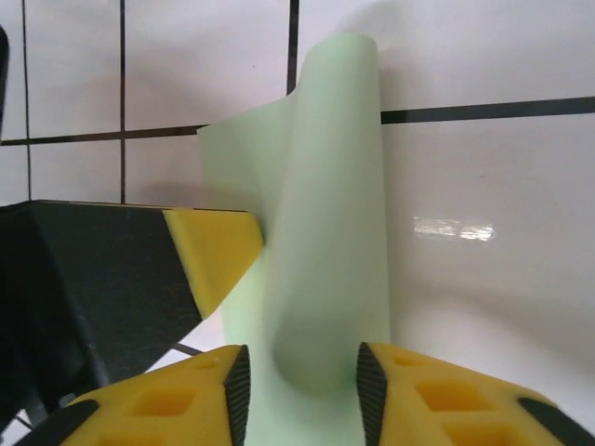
(1) What distance separates the point at 383,425 from the camera? Reply in plain English.
Solution: Close to 6.9 centimetres.
(2) Estimate depth: the point at 449,40. Reply in plain English.
Solution: Close to 10.5 centimetres.
(3) I'd like the distance from the camera to the point at 372,58. Reply in plain English.
Solution: It's 10.5 centimetres away.
(4) How far is the point at 473,339 from me, looking through this camera? Reply in plain English.
Solution: The camera is 10.7 centimetres from the point at 473,339.
(5) Estimate the distance from the camera to the point at 351,404. Reply in plain English.
Solution: 10.1 centimetres, roughly.
